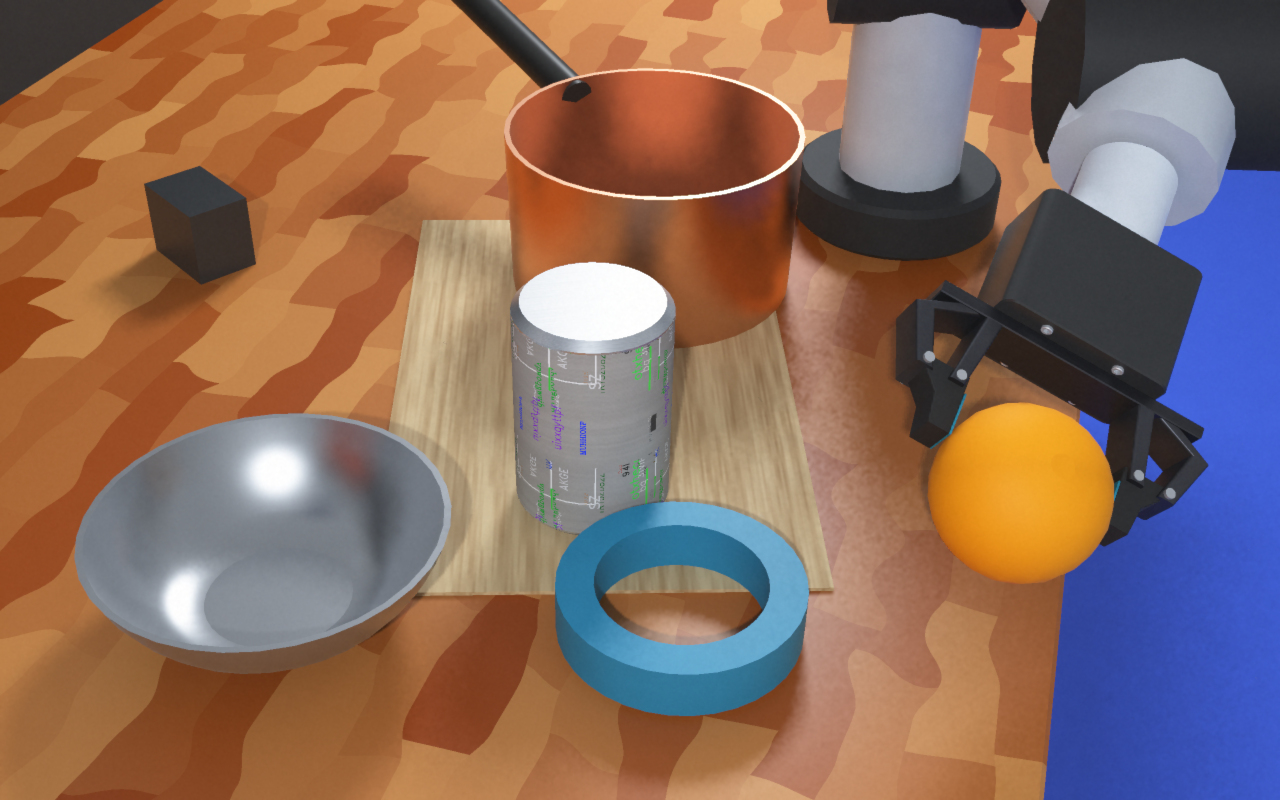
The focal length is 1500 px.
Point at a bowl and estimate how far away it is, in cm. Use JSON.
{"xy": [264, 541], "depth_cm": 69.1}
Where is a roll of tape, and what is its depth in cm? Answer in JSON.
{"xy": [671, 667], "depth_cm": 60.5}
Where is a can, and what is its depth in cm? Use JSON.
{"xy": [591, 392], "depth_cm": 65.3}
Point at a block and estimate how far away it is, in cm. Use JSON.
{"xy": [200, 224], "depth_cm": 86.8}
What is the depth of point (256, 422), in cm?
69.7
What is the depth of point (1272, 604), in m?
1.89
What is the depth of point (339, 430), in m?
0.70
